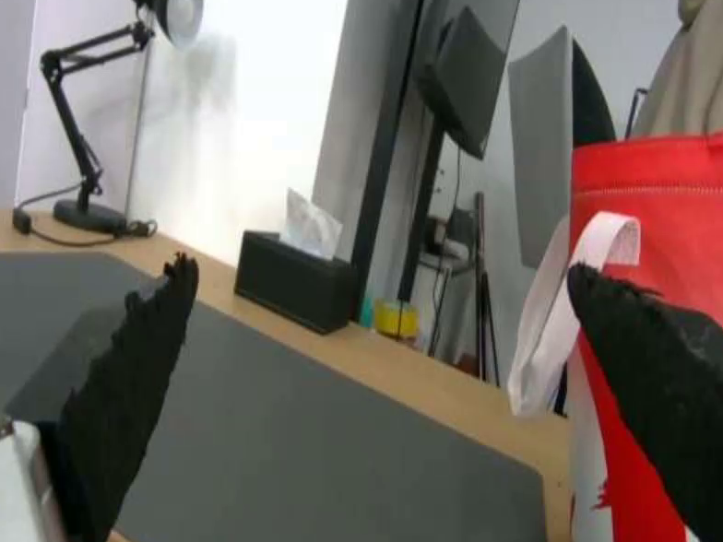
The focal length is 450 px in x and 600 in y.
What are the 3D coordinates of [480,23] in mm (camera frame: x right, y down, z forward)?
(320, -498, 1205)

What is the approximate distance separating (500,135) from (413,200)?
162.1 centimetres

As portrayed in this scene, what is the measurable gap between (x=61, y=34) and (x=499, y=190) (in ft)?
8.171

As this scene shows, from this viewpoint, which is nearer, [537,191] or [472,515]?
[472,515]

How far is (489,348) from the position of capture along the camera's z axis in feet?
9.806

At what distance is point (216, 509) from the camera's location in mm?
346

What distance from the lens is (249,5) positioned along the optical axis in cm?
101.8

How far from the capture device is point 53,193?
3.899ft

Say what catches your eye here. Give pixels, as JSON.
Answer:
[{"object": "white strap", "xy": [562, 314]}]

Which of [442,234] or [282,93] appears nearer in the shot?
[282,93]

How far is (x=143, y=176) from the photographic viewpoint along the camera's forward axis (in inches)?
45.88

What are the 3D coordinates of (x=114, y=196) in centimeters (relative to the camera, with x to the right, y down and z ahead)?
(-65.3, -14.8, 116.0)

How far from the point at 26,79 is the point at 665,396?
159.0cm

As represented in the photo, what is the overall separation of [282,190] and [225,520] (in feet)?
2.403

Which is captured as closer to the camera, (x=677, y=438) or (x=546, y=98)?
(x=677, y=438)

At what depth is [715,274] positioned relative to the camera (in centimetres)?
23.1

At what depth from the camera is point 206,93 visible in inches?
42.35

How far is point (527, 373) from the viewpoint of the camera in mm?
316
